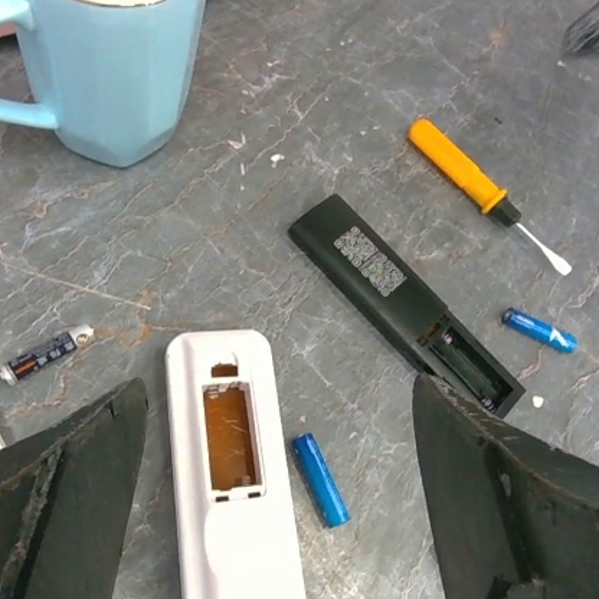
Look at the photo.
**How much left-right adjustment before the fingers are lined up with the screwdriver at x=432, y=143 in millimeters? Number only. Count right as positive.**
+95

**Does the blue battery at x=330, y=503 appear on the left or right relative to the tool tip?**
right

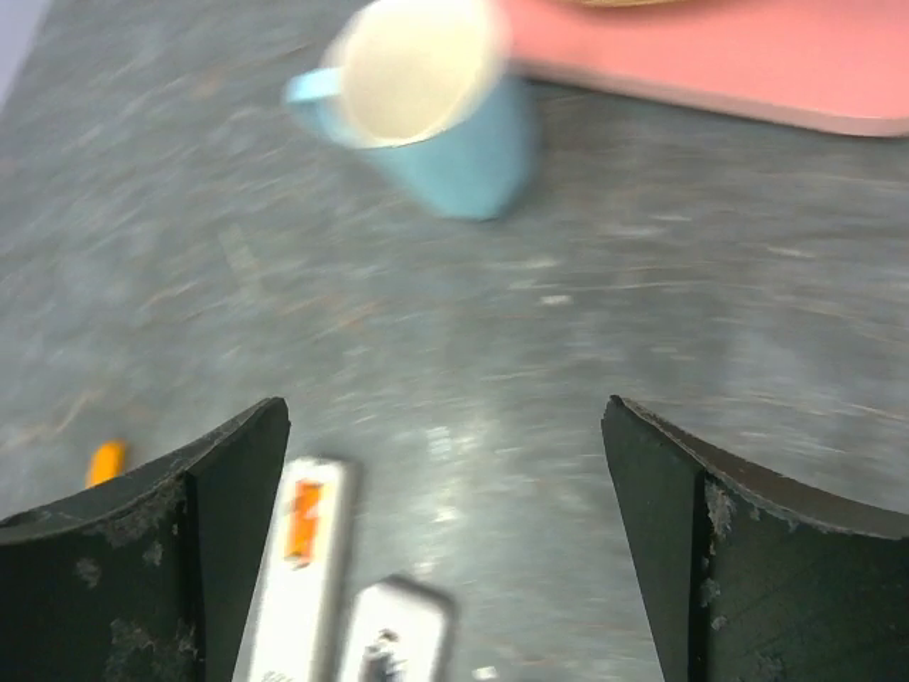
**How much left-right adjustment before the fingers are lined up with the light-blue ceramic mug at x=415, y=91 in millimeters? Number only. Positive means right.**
-12

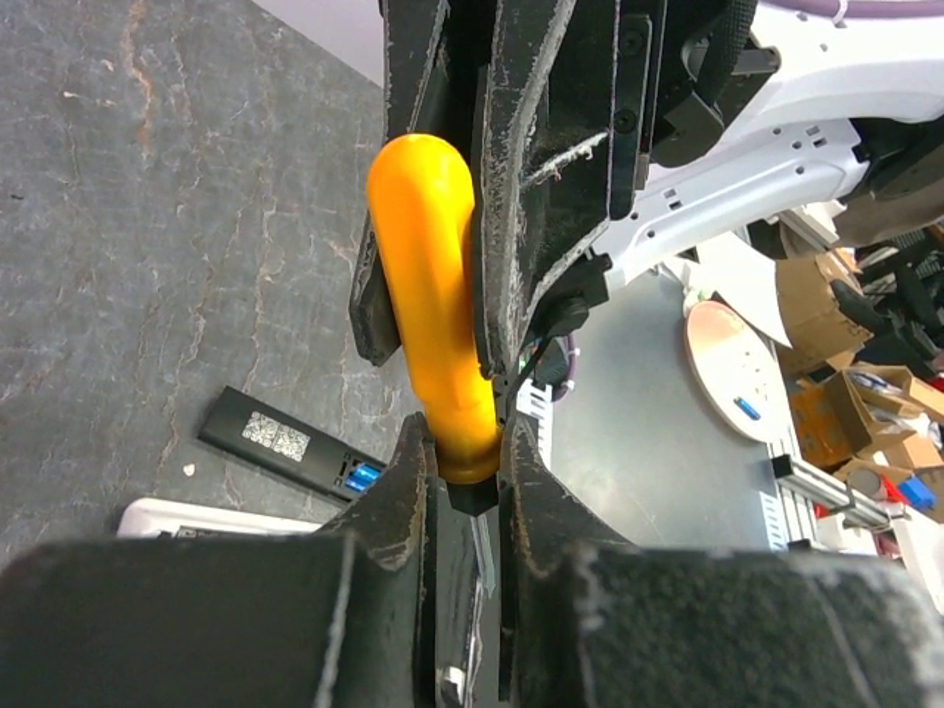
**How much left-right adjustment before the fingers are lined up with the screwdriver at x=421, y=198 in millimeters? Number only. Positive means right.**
-7

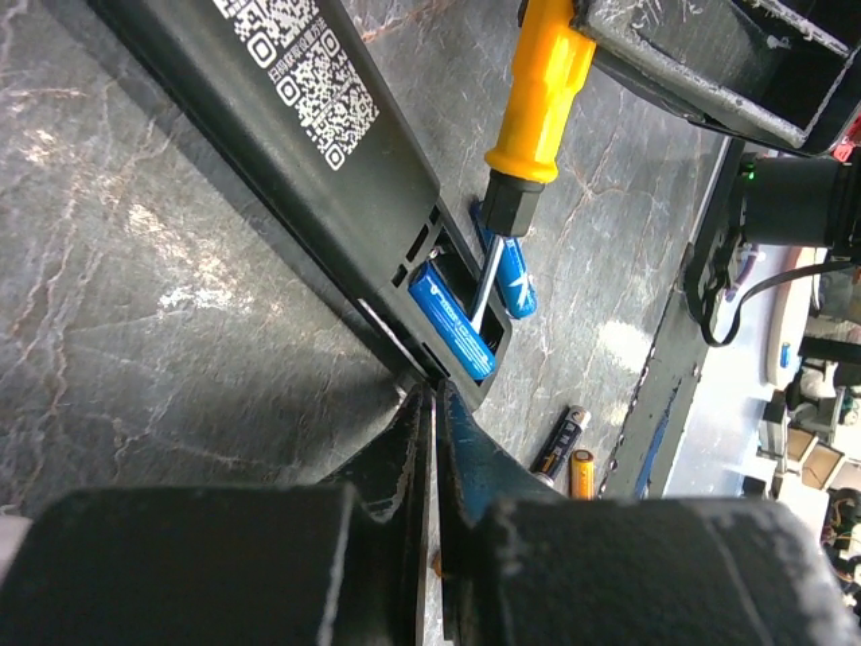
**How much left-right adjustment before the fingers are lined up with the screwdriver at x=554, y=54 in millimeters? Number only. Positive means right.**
+28

